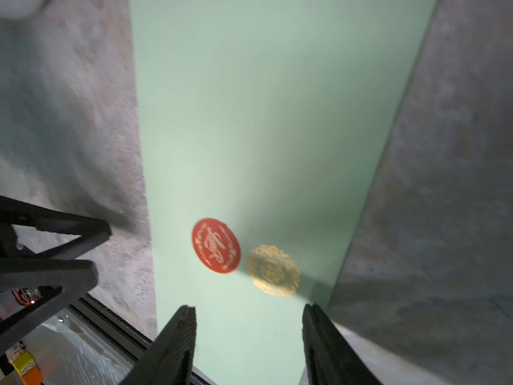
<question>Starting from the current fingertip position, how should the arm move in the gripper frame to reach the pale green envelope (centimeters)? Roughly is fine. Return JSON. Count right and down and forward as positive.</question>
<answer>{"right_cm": 1, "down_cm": -9, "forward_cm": 2}</answer>
